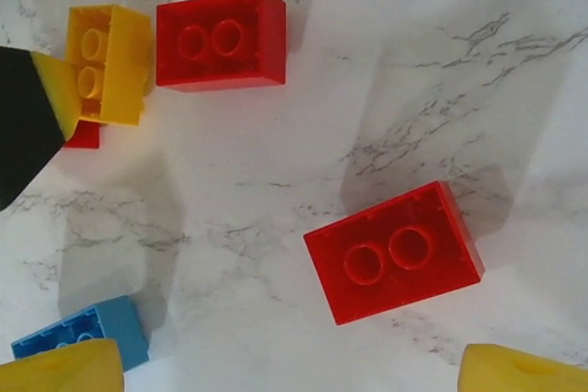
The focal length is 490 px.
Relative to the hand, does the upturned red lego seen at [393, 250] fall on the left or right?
Right, no doubt.
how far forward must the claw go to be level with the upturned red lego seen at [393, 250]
0.059 m along the approach axis.
